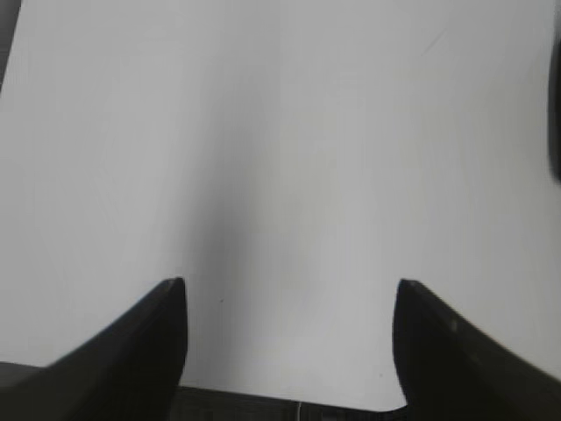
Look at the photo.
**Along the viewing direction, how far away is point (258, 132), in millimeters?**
roughly 383 millimeters

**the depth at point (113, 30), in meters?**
roughly 0.410 meters

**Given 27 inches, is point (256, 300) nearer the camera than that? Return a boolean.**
true

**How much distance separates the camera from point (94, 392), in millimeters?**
roughly 68 millimeters

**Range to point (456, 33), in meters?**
roughly 0.393 meters

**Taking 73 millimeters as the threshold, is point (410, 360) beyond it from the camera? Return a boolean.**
true

